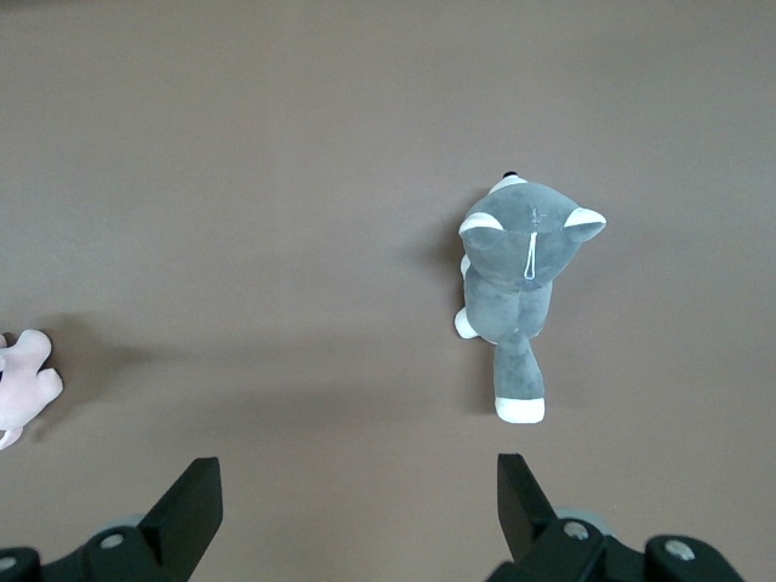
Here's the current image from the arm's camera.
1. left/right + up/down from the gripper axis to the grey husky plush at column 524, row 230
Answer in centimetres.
right 13.9 centimetres, then up 8.5 centimetres
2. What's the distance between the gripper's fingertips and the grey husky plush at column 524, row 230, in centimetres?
33.2 centimetres
